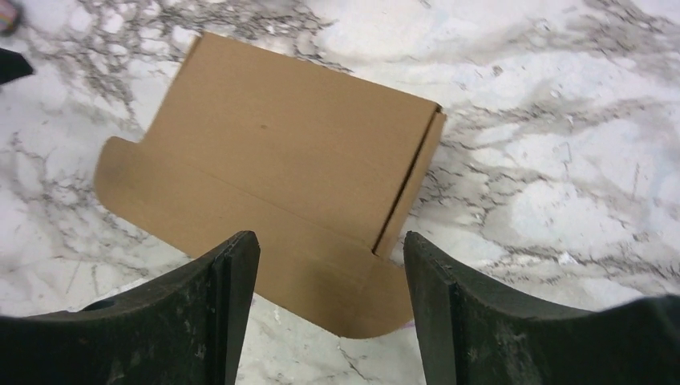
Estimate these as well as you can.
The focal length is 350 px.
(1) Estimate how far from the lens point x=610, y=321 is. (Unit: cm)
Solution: 4 centimeters
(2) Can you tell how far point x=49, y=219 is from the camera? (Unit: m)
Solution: 0.31 meters
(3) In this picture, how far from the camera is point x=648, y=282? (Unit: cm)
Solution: 20 centimeters
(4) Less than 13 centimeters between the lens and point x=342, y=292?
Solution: no
